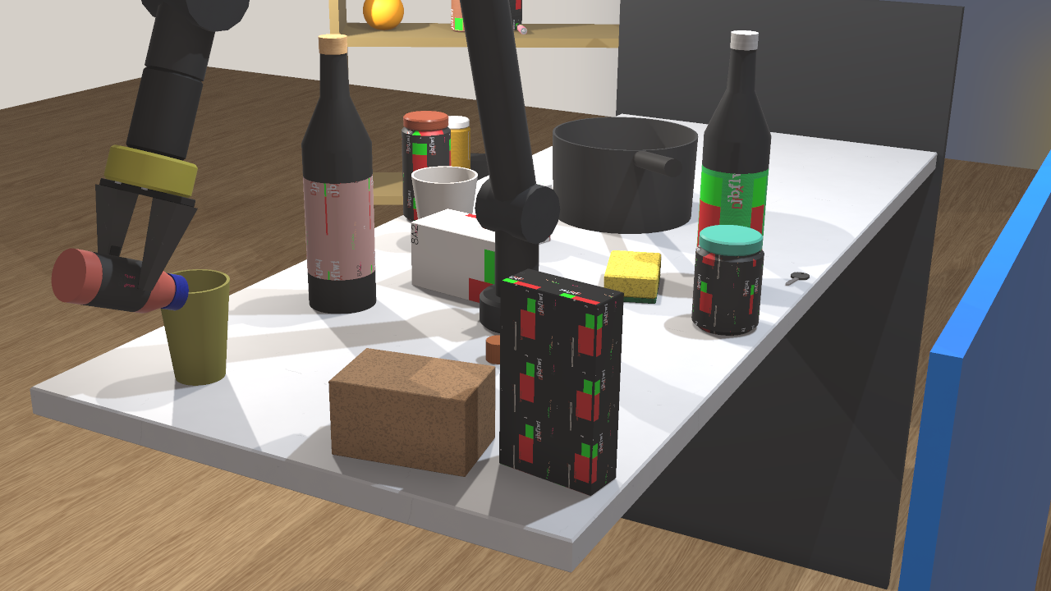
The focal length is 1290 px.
**Taking the surface at 139,92 as the closer one, how much farther is the pot at pixel 624,176 (cm)? No need to be exact.**
67 centimetres

**Please compute the straight-line distance between the cup at pixel 199,328 and the box at pixel 560,379. (in cm) No need to be exact.**
39 centimetres

**depth of the box at pixel 560,379
(in cm) No need to be exact.**
104 centimetres

**What's the depth of the bottle at pixel 112,283 in this frame (cm)? No need to be exact.**
100 centimetres

**depth from camera for the surface at 589,342
(in cm) No need to be exact.**
101 centimetres

